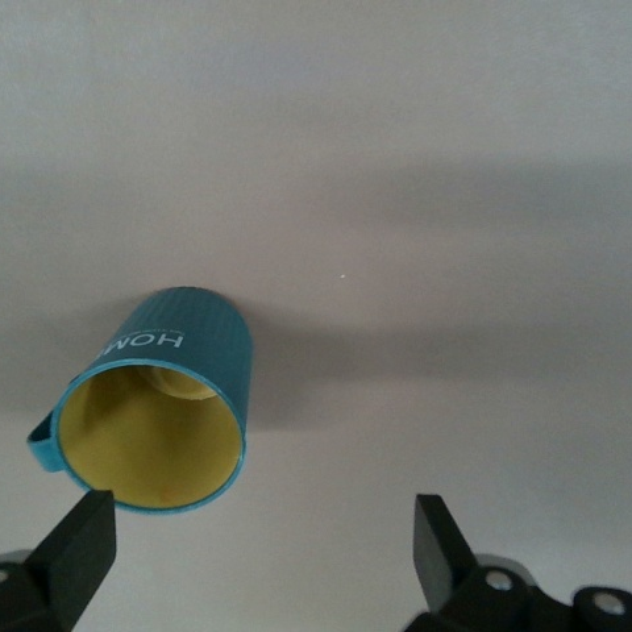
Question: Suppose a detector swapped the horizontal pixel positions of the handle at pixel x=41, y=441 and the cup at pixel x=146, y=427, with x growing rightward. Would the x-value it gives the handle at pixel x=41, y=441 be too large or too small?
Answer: Too large

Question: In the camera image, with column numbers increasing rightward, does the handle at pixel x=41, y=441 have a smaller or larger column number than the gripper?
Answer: Smaller

